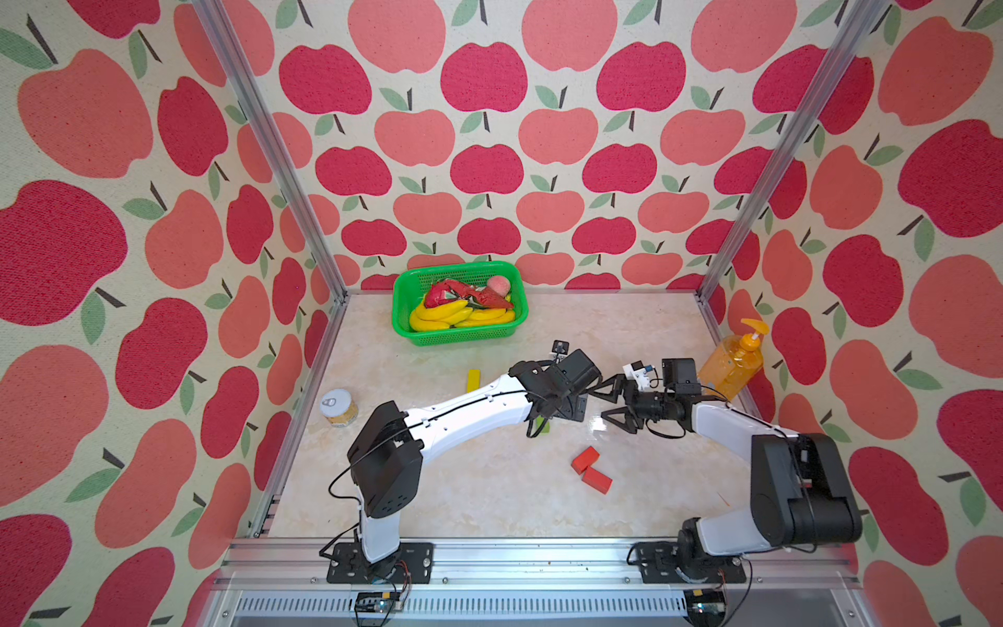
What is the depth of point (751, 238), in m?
1.049
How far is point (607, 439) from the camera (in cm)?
93.2
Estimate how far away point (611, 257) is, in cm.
118.4
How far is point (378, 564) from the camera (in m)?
0.639
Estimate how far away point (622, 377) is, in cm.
81.9
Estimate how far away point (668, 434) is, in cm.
74.5
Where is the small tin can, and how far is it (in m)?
(337, 405), 0.918 m
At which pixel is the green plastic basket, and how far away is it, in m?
(412, 282), 1.153 m
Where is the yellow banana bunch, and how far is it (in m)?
(448, 315), 1.064 m
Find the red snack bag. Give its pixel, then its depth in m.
(450, 291), 1.100 m
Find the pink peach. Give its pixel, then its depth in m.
(501, 283), 1.156 m
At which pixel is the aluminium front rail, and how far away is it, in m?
(799, 590), 0.781 m
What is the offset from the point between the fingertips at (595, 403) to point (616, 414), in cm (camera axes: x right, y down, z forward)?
5.4, 2.7, 1.3
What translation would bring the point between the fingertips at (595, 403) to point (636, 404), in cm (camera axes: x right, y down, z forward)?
6.8, -1.3, -8.0
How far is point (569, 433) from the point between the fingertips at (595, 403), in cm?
10.9
